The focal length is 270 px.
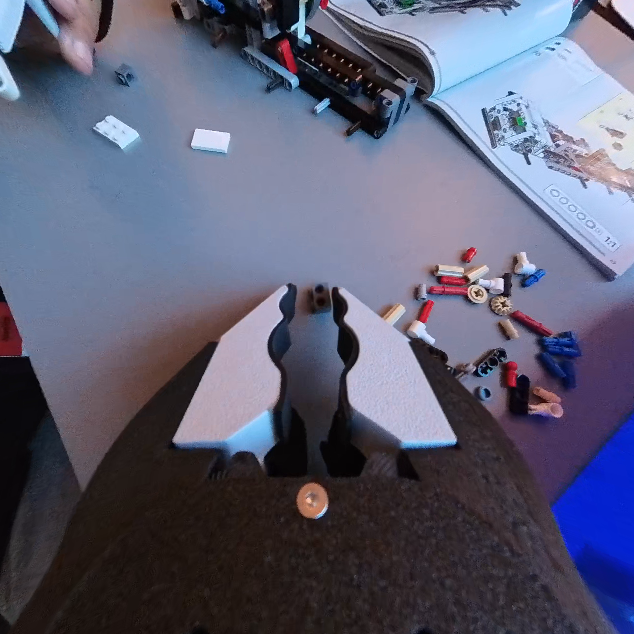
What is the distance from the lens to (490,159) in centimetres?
20.3

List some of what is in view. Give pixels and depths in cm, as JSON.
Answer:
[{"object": "open instruction booklet", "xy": [535, 137], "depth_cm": 21.4}, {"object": "white studded plate", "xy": [116, 131], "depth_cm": 18.3}, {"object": "smooth white tile", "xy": [210, 140], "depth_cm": 18.8}, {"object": "small dark grey two-hole brick", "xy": [320, 298], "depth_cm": 15.8}]

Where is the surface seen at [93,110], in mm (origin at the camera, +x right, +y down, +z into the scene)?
(-161, -149, 191)

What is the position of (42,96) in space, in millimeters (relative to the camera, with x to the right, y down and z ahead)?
(-197, -158, 191)

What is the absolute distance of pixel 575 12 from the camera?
0.264 m

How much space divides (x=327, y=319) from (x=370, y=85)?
0.590ft

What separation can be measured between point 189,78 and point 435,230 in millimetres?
224

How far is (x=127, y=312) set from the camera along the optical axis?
0.493 ft

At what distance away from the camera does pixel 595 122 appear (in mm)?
225

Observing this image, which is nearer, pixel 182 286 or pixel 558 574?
pixel 558 574

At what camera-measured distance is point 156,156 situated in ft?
0.604

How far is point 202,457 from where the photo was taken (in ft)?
0.198

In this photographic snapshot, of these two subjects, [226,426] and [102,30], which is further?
[102,30]

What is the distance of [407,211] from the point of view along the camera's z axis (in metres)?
0.187

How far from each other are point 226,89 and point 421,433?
10.61 inches

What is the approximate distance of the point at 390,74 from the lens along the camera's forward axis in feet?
0.749

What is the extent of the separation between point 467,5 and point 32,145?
0.360 m
